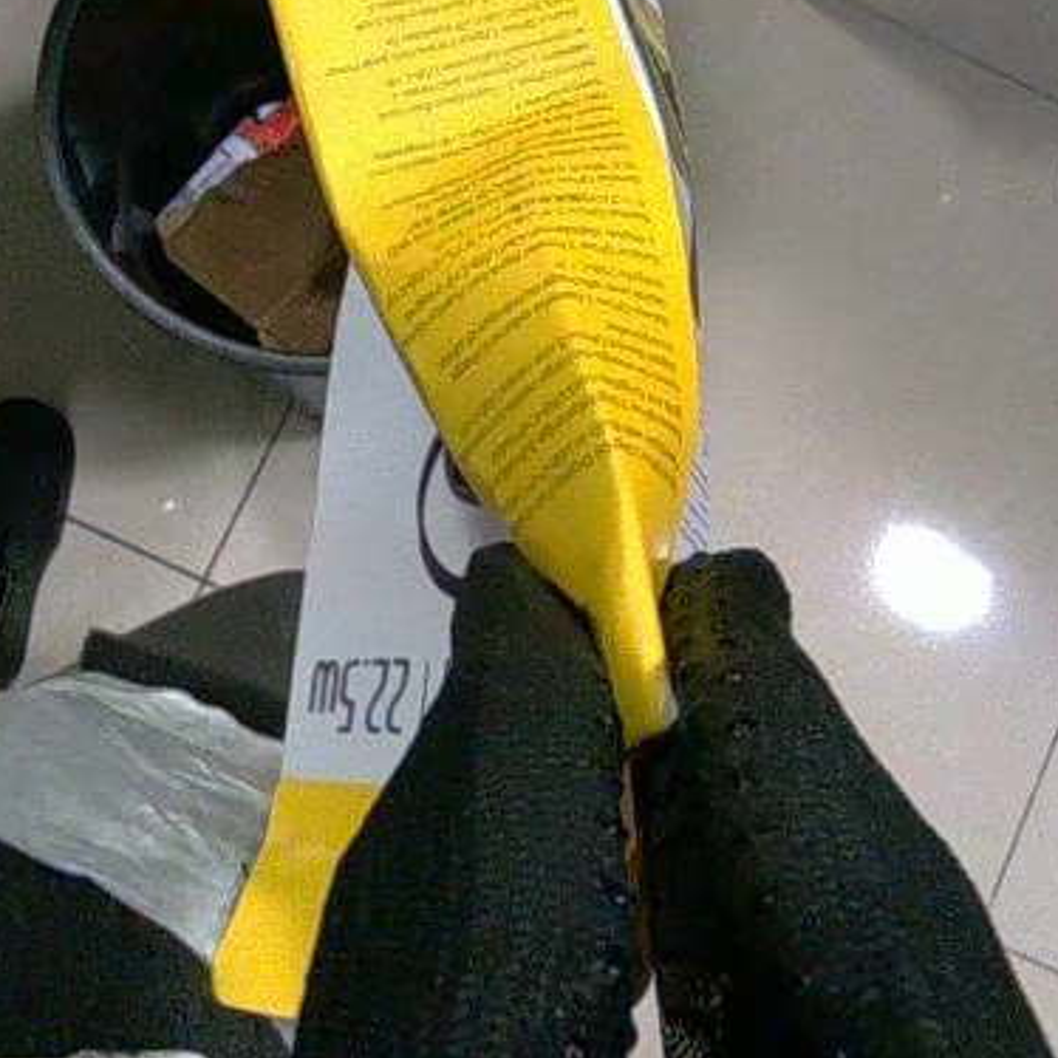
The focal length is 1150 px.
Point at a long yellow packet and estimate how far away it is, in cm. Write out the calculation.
Location: (468, 80)
Endpoints: (376, 307), (687, 232)
Size in the image = √((687 - 376)² + (307 - 232)²) = 320 px
True size ≈ 3.3 cm
Depth = focal length · true size / size in the image = 1150 · 3.3 / 320 = 11.9 cm
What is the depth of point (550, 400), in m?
0.104
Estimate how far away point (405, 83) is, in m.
0.125
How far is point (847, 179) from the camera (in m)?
0.772
